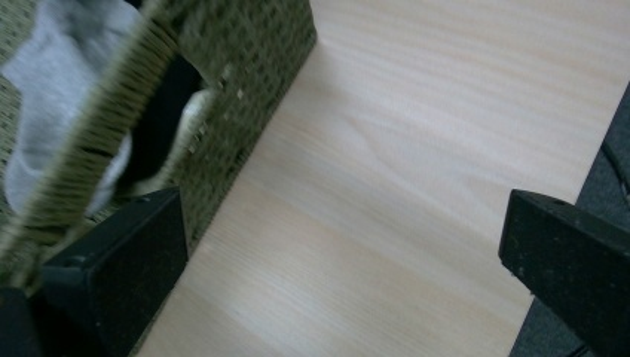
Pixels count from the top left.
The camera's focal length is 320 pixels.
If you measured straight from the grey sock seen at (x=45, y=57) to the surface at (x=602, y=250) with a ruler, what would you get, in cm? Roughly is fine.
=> 29 centimeters.
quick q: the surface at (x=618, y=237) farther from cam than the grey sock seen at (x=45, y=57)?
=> No.
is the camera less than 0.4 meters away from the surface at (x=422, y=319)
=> Yes.
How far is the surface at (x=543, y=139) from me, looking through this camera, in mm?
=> 195 millimeters.
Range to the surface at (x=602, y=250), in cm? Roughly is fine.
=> 6 centimeters.
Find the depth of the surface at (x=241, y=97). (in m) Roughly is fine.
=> 0.19 meters.
